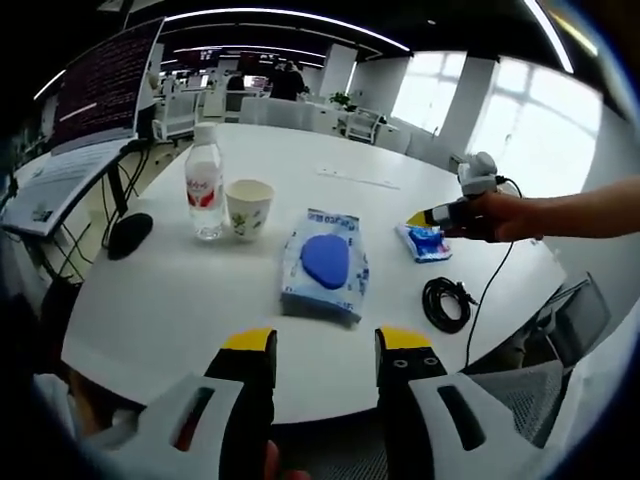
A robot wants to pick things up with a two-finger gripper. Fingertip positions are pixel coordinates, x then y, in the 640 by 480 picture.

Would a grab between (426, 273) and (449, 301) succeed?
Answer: Yes

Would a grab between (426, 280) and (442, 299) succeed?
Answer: Yes

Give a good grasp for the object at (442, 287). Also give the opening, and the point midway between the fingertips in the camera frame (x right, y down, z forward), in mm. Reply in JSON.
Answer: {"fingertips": [[427, 275], [446, 303]], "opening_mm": 65, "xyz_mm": [199, 91, 335]}

